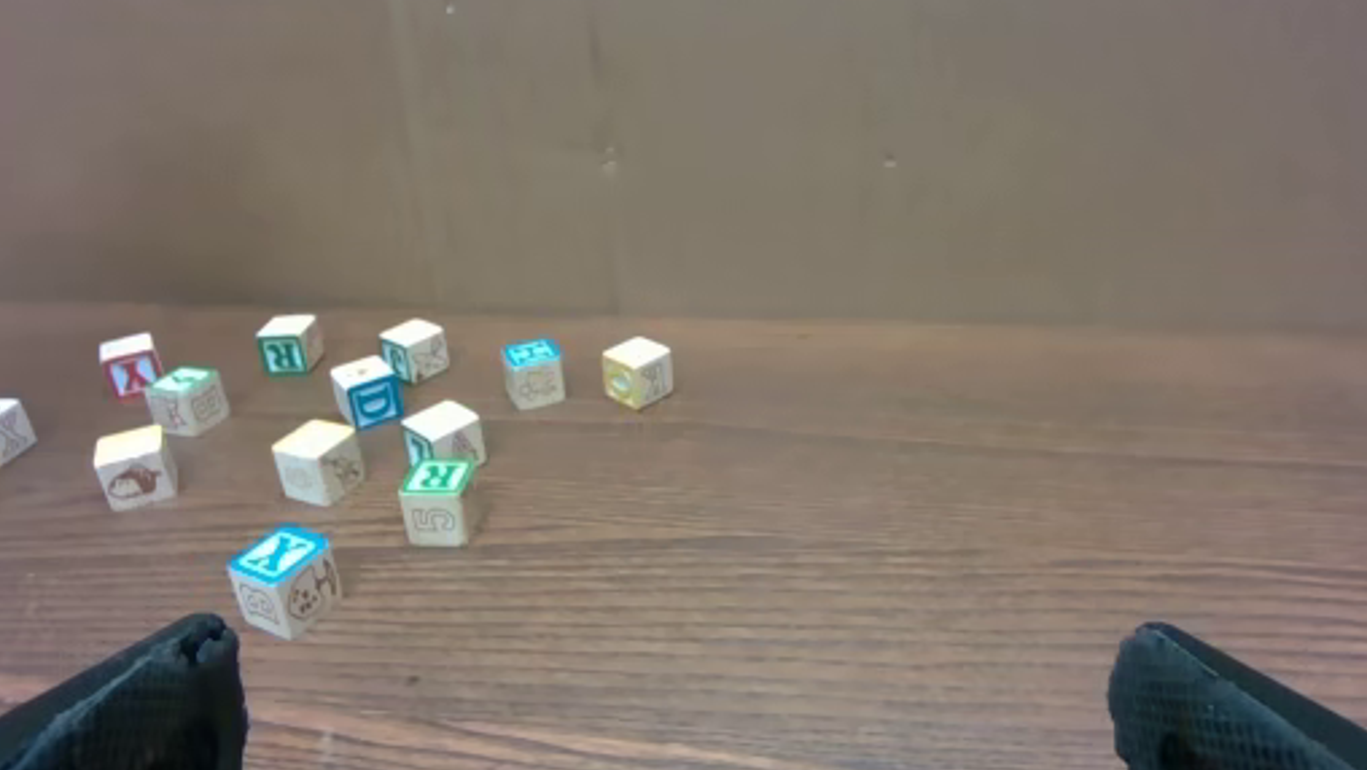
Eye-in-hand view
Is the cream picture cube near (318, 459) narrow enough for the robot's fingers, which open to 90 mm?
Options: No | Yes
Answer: Yes
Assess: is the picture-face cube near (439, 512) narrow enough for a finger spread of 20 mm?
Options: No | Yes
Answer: No
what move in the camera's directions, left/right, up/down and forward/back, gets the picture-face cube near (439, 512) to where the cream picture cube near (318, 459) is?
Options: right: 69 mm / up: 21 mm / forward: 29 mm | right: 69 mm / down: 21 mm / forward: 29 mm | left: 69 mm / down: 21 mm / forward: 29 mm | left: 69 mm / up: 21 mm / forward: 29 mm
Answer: left: 69 mm / up: 21 mm / forward: 29 mm
